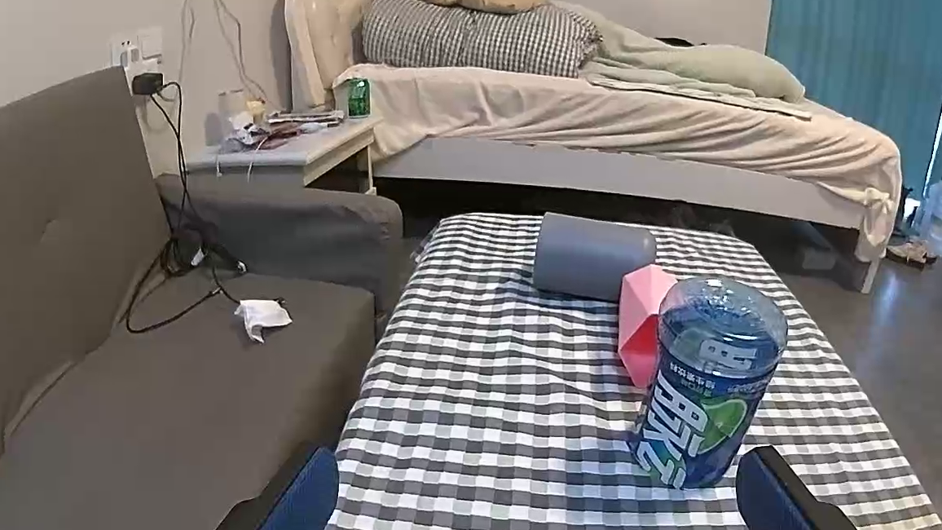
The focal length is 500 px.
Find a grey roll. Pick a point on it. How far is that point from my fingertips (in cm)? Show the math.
Where the fingertips would meet: pixel (533, 437), depth ~ 13.1 cm
Grey roll: pixel (583, 255), depth ~ 42.6 cm
Forward = object depth - fingertip depth = 42.6 - 13.1 = 29.5 cm
Right of the fingertips ~ 4.2 cm
Down from the fingertips ~ -7.8 cm
Distance = sqrt(forward**2 + right**2 + down**2) = sqrt(29.5**2 + 4.2**2 + (-7.8)**2) = 30.8 cm
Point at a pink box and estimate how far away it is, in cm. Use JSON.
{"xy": [646, 284], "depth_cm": 37.9}
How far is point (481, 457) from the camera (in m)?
0.291
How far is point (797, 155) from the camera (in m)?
1.416
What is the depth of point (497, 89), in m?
1.447
